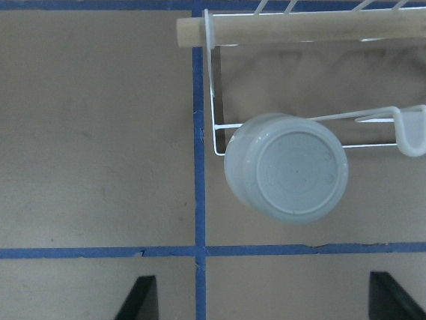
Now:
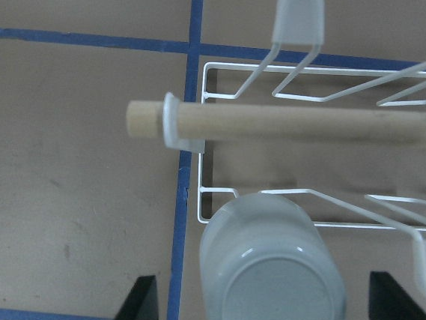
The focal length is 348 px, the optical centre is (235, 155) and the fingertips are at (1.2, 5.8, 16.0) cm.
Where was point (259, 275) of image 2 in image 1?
[281, 147]
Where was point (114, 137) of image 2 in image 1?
[133, 88]
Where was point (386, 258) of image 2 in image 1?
[377, 172]
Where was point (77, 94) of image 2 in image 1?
[97, 53]
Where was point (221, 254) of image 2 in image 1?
[250, 139]
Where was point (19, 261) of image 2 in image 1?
[62, 205]
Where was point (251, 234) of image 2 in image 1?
[272, 122]
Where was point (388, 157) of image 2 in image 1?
[373, 87]
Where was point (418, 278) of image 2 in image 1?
[399, 141]
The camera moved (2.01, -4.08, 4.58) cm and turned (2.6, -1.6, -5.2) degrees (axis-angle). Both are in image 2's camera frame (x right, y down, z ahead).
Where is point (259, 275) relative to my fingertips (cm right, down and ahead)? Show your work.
Same point in image 1: (281, 147)
Lens distortion: small
Corrected for the turn = (281, 147) rotated by (-2.6, 1.6, 5.2) degrees = (291, 167)
Shift in y = 167 - 275 = -108 px
Pixels from centre = 167 - 155 = 12 px
Depth = (focal length × move down - pixels from centre × move ahead) / shift = (348 × (-4.08) - 12 × 4.58) / (-108) = (-1419.84 - 54.96) / (-108) = -1474.8 / (-108) = 13.7 cm
Right of the camera = (x - centre x) × depth / focal length = (259 - 235) × 13.7 / 348 = 0.9 cm
Down from the camera = (y - centre y) × depth / focal length = (275 - 155) × 13.7 / 348 = 4.7 cm
Offset = (right, down, depth) - fingertips = (0.9, 4.7, 13.7) - (1.2, 5.8, 16.0) = (-0.3, -1.1, -2.3) cm
Between the fingers? maybe
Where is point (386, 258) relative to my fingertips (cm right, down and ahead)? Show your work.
Same point in image 1: (377, 172)
Lens distortion: small
Corrected for the turn = (377, 172) rotated by (-2.6, 1.6, 5.2) degrees = (386, 202)
Shift in y = 202 - 258 = -56 px
Pixels from centre = 202 - 155 = 47 px
Depth = (focal length × move down - pixels from centre × move ahead) / shift = (348 × (-4.08) - 47 × 4.58) / (-56) = (-1419.84 - 215.26) / (-56) = -1635.1 / (-56) = 29.2 cm
Right of the camera = (x - centre x) × depth / focal length = (386 - 235) × 29.2 / 348 = 12.7 cm
Down from the camera = (y - centre y) × depth / focal length = (258 - 155) × 29.2 / 348 = 8.6 cm
Offset = (right, down, depth) - fingertips = (12.7, 8.6, 29.2) - (1.2, 5.8, 16.0) = (11.5, 2.8, 13.2) cm
Between the fingers? no
